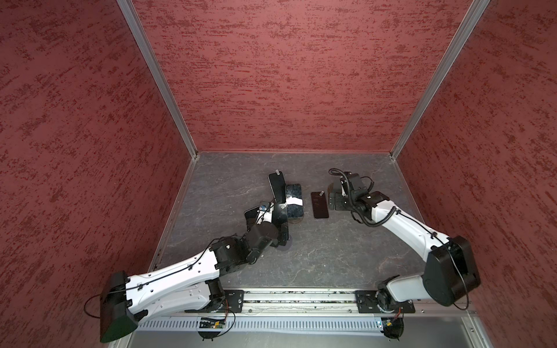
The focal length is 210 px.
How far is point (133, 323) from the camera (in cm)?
43.0
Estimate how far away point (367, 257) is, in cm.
86.9
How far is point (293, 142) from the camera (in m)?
1.22
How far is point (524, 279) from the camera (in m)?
0.59
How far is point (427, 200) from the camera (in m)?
0.99
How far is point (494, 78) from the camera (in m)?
0.68
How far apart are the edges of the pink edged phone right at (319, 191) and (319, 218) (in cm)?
13.6
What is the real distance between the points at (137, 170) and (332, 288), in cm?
86.3
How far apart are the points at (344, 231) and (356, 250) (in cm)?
8.8
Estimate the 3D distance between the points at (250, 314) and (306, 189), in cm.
58.0
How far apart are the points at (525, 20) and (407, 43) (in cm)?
31.0
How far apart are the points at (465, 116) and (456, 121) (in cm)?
4.1
